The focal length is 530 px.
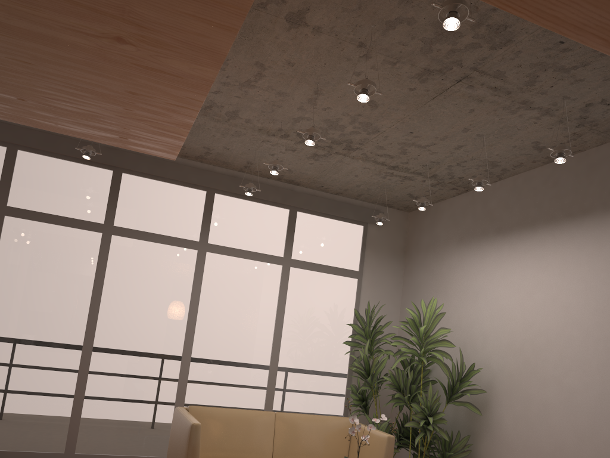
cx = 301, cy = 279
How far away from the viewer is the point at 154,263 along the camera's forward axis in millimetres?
5739

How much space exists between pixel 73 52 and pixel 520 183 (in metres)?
4.23

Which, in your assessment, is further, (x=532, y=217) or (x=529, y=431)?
(x=532, y=217)

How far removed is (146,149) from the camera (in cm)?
349

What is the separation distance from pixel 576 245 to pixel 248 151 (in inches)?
127

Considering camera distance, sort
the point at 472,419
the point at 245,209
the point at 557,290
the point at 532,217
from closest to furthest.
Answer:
the point at 557,290 < the point at 532,217 < the point at 472,419 < the point at 245,209

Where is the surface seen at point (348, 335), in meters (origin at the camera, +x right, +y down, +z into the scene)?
(0.59, 0.69, 6.53)

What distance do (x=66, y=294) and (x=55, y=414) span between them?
1.21 meters

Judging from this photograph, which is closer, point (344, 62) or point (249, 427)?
point (344, 62)

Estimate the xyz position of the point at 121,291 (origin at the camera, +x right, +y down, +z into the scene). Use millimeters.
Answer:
(-1908, 119, 5592)

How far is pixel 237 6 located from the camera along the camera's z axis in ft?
6.15

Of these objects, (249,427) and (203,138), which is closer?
(249,427)

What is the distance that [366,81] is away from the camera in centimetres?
303

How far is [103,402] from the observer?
5443mm

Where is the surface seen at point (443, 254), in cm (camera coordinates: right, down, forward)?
(166, -29, 614)

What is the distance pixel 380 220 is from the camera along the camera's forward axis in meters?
5.86

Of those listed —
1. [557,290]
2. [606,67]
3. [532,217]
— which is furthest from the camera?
[532,217]

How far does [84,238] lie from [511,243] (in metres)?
4.33

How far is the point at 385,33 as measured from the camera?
321 centimetres

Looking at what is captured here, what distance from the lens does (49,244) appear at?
538cm

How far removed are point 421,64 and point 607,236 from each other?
2.07 m

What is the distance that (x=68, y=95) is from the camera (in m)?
2.79

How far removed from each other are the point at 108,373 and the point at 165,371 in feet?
1.91
